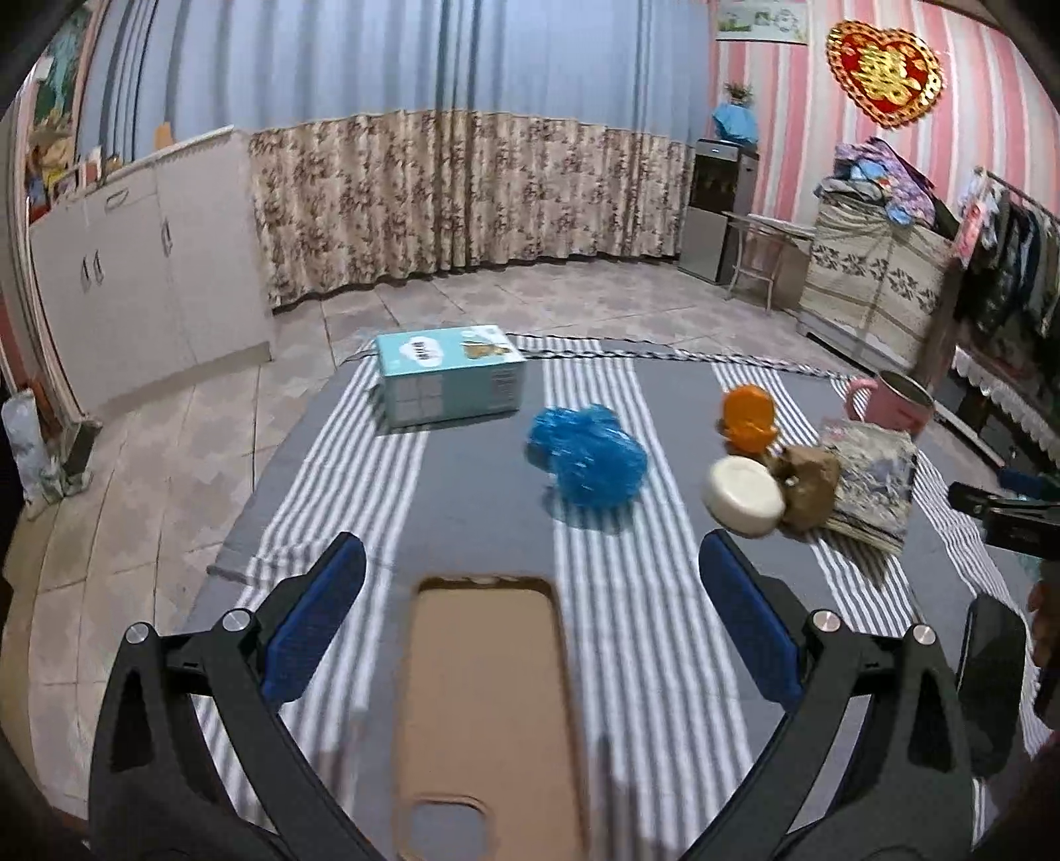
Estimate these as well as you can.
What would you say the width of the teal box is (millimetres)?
109 millimetres.
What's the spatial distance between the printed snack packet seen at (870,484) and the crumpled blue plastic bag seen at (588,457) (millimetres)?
215 millimetres.
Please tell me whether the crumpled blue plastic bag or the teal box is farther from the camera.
The teal box.
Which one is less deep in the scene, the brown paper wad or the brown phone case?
The brown phone case.
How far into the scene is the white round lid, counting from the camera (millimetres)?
236 millimetres.
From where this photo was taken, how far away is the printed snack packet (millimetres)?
219 millimetres.
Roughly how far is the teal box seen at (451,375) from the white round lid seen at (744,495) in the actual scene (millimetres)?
217 millimetres.
